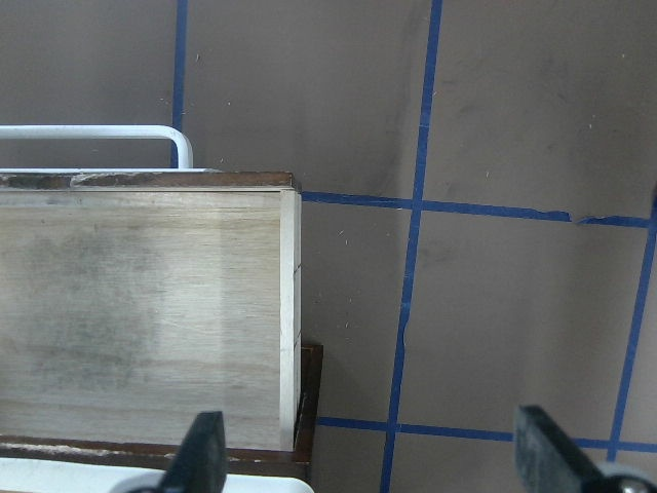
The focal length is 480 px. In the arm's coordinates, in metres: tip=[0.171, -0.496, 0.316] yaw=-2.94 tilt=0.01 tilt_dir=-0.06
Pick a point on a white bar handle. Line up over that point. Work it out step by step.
White bar handle: at (7, 130)
Spot straight below the gripper: (349, 272)
Gap right in the image ≈ -0.233 m
Gap up in the image ≈ 0.126 m
Image right, in the arm's axes = (cos(yaw), sin(yaw)) = (cos(-2.94), sin(-2.94)) = (-0.980, -0.200)
Image up, in the arm's axes = (-sin(yaw), cos(yaw)) = (0.200, -0.980)
Move = gap right × image right + gap up × image up = -0.233 × (-0.980, -0.200) + 0.126 × (0.200, -0.980) = (0.254, -0.077) m
Target = tip + move = (0.171, -0.496) + (0.254, -0.077) = (0.425, -0.573) m
Length of the move = √(0.254² + (-0.077)²) = 0.265 m
Lined up before the move (within 0.02 m)? 0.265 ≥ 0.02, so no
